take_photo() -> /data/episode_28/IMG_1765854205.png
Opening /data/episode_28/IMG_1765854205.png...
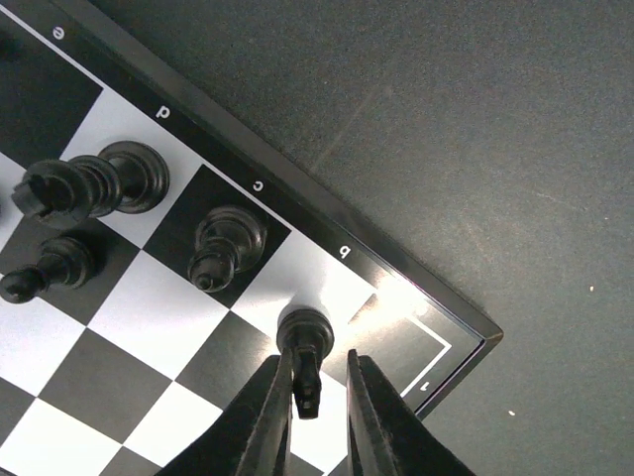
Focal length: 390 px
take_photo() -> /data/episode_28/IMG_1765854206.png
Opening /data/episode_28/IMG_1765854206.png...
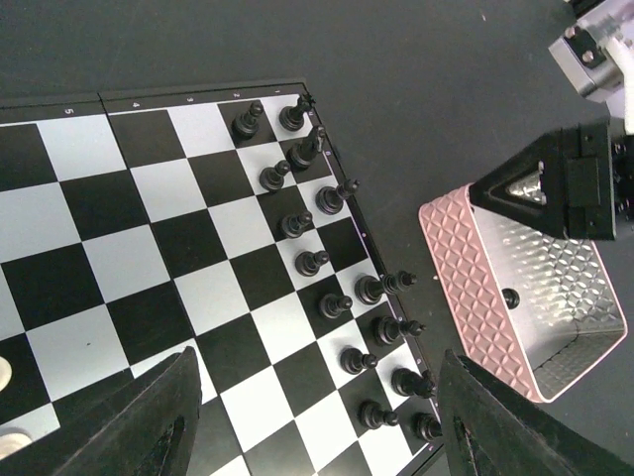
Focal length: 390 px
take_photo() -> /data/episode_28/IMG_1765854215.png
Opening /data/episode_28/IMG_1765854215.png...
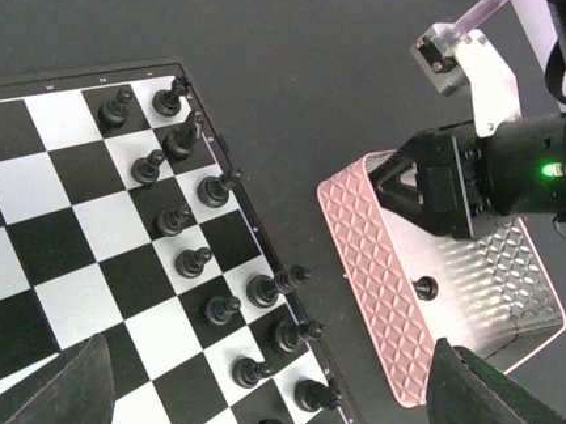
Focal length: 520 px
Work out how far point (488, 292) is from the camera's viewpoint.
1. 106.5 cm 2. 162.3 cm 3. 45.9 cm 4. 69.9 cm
3
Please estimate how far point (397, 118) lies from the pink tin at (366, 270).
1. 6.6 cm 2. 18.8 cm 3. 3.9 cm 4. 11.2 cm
2
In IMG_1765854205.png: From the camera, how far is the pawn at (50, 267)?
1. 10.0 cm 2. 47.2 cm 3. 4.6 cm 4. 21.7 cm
1
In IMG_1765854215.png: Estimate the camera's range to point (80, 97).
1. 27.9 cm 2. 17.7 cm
1
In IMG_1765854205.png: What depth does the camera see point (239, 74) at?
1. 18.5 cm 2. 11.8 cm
2
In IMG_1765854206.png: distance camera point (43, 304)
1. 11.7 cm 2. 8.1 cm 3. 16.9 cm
3
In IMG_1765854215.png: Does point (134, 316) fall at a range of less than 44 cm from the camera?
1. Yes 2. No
1
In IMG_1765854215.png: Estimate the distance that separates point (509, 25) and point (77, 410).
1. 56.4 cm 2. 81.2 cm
2
